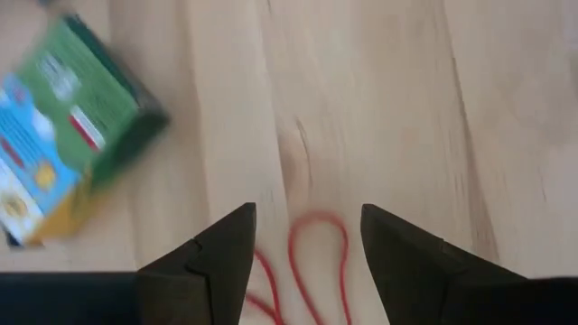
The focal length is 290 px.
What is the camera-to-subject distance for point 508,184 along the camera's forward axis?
5.31 inches

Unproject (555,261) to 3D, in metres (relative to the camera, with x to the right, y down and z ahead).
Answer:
(0.121, 0.043, 0.130)

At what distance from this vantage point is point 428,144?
0.466 feet

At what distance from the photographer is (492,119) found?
138 mm

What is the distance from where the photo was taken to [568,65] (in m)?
0.133

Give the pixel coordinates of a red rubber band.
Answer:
[312, 262]

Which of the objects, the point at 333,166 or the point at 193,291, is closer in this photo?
the point at 193,291

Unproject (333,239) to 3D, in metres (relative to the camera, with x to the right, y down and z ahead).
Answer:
(0.024, 0.038, 0.148)

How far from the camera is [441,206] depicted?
140 mm

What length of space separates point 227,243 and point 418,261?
0.151ft

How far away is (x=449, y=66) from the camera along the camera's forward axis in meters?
0.142

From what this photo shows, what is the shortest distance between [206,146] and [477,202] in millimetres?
139

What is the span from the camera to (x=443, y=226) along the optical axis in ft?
0.456

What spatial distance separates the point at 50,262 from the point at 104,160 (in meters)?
0.086

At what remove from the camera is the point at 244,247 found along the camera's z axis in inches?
3.36

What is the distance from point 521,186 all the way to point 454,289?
0.357ft

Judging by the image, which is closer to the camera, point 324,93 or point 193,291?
point 193,291

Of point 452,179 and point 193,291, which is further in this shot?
point 452,179
